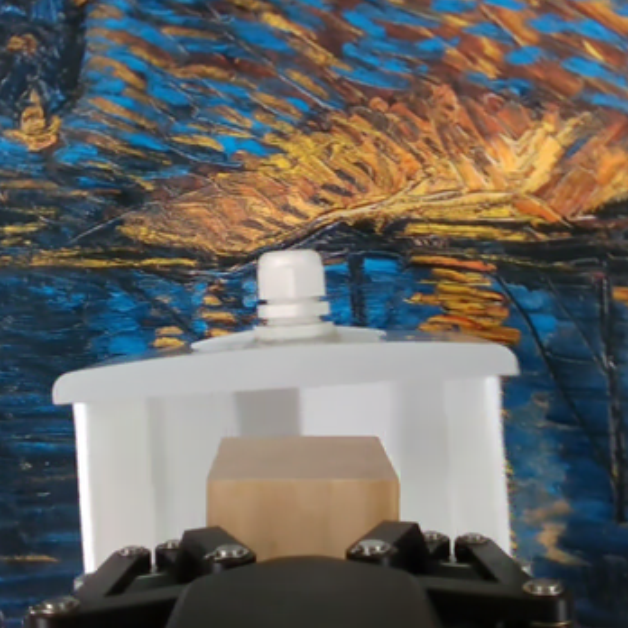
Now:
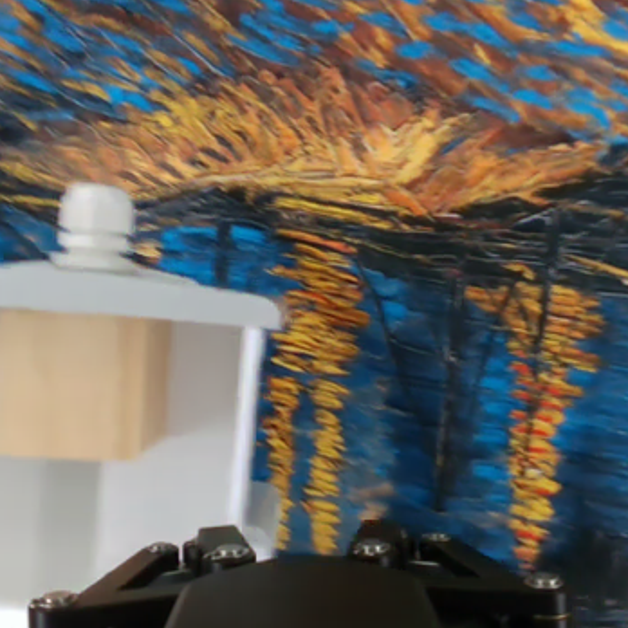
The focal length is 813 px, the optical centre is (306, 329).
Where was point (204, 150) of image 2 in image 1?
[326, 187]
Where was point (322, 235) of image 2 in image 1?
[457, 256]
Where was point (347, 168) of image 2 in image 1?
[472, 184]
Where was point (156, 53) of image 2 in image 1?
[263, 96]
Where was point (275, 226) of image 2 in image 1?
[408, 254]
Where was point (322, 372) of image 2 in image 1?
hidden
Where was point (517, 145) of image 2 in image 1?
out of view
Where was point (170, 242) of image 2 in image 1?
hidden
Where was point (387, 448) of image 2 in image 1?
[556, 464]
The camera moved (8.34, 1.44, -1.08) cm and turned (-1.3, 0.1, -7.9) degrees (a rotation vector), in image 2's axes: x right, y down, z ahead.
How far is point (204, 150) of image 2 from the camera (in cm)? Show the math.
Match in image 1: (326, 187)
Lens distortion: small
With the camera's turn undone = (326, 187) rotated by (1.3, -0.1, 7.9) degrees = (345, 172)
Disparity in x = 345 - 204 = 141 px
Pixels from centre = 345 - 306 = 39 px
Depth = (focal length * move right - pixels from centre * move ahead) / disparity = (813 * 8.34 - 39 * (-1.08)) / 141 = (6780.42 - (-42.12)) / 141 = 6822.54 / 141 = 48.4 cm
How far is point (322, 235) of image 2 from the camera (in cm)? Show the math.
Match in image 1: (457, 256)
Lens distortion: small
With the camera's turn undone = (457, 256) rotated by (1.3, -0.1, 7.9) degrees = (466, 259)
Disparity in x = 466 - 322 = 144 px
Pixels from centre = 466 - 306 = 160 px
Depth = (focal length * move right - pixels from centre * move ahead) / disparity = (813 * 8.34 - 160 * (-1.08)) / 144 = (6780.42 - (-172.8)) / 144 = 6953.22 / 144 = 48.3 cm
